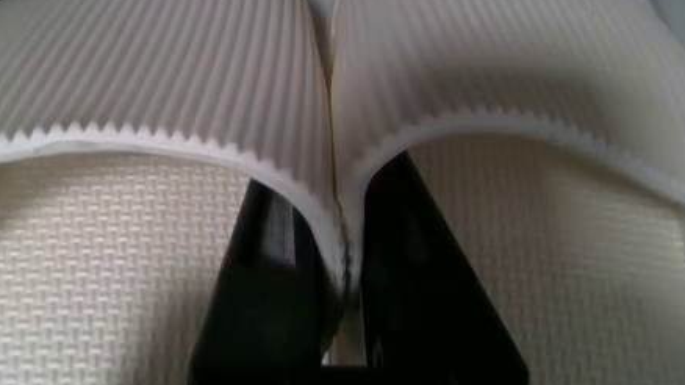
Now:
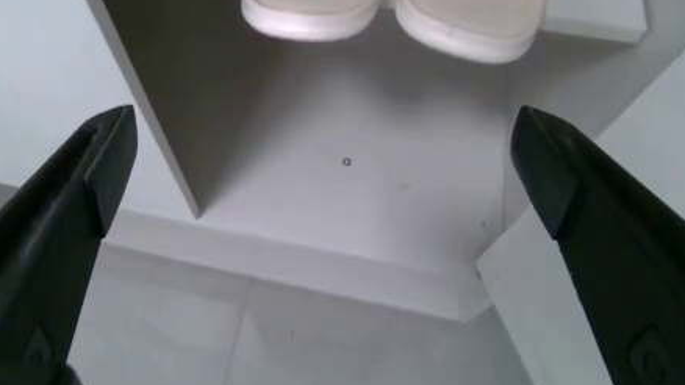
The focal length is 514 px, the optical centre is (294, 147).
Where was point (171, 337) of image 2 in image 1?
out of view
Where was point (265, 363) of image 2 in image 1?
out of view
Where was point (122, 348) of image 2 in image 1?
out of view
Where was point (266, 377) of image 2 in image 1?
out of view
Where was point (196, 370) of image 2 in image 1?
out of view
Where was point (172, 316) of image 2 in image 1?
out of view
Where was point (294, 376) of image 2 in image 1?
out of view
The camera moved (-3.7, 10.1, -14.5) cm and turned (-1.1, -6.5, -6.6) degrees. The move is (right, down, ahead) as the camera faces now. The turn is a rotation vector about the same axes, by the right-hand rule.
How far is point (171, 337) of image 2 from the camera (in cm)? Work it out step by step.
Same point in image 1: out of view, so can't triangulate
Estimated depth ≈ 57.0 cm
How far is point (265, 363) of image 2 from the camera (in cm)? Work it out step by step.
Same point in image 1: out of view, so can't triangulate
Estimated depth ≈ 54.9 cm
